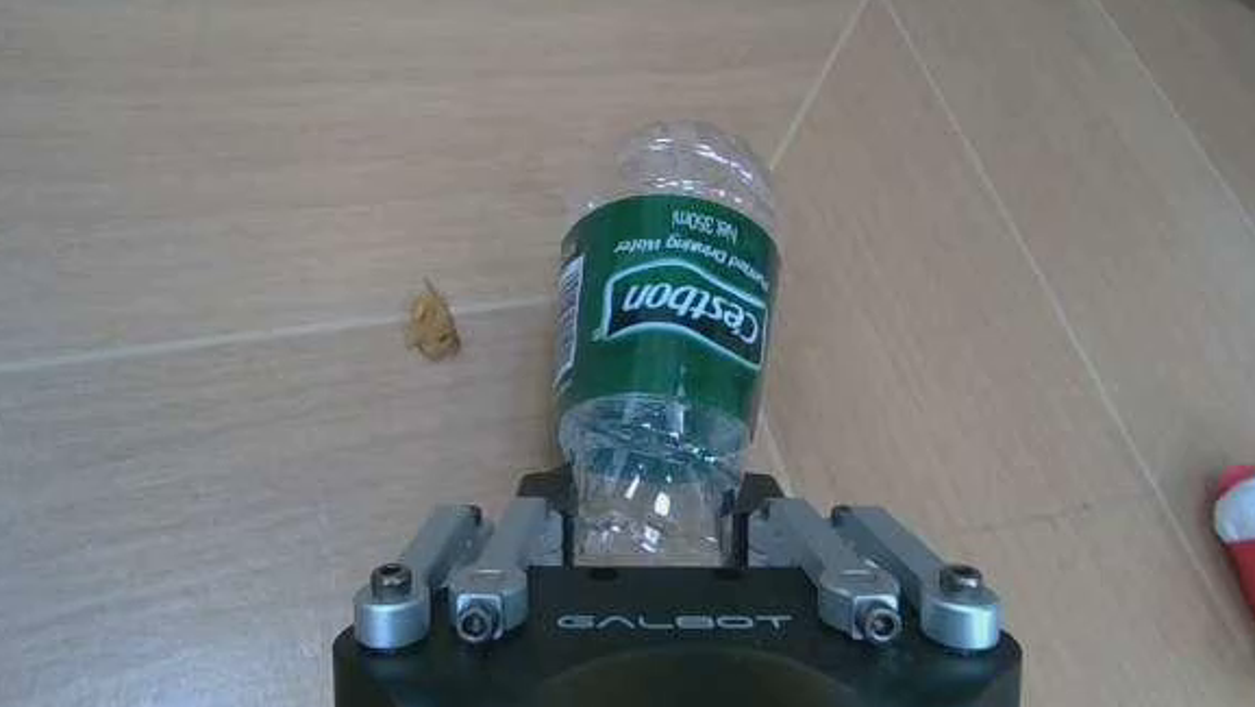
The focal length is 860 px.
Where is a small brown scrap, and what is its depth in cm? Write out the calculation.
Position in the image: (431, 320)
Edges: (419, 292), (439, 359)
Size in pixels = √((439 − 419)² + (359 − 292)²) = 70 px
Real size ≈ 2.0 cm
Distance = focal length × real size / size in pixels = 860 × 2.0 / 70 = 24.6 cm
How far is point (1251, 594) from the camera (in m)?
0.279
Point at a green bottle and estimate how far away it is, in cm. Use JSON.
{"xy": [668, 316], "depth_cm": 18.2}
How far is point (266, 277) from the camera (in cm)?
24.0
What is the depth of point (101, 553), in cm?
19.8
